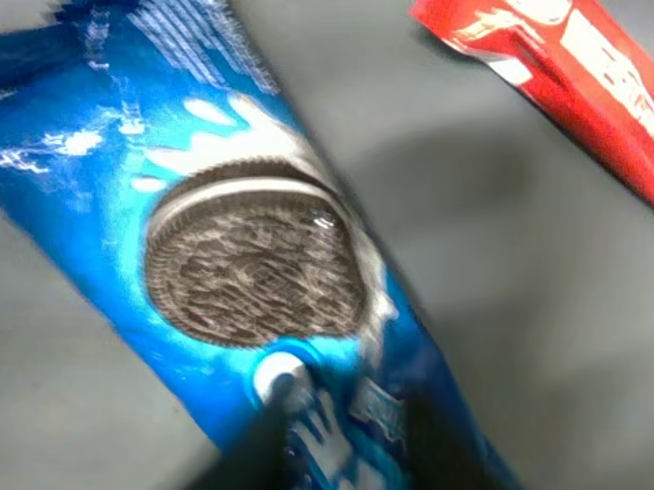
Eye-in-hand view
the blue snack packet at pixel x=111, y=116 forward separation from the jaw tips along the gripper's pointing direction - 1.9 cm.
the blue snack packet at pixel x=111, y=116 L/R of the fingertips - Left.
